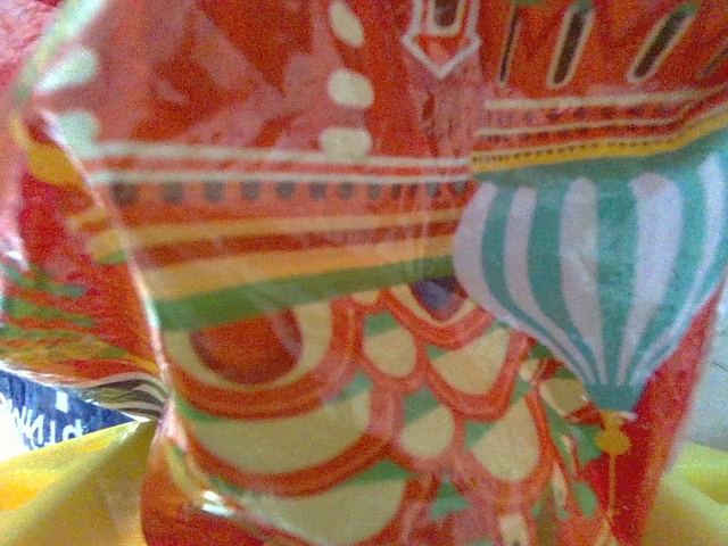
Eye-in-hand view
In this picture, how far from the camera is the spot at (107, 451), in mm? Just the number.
76
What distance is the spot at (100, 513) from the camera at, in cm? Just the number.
7.1
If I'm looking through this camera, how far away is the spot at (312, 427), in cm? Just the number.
4.9
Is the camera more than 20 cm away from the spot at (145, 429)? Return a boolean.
False
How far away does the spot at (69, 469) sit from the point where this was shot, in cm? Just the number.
7.0
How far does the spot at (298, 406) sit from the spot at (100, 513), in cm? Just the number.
4.7
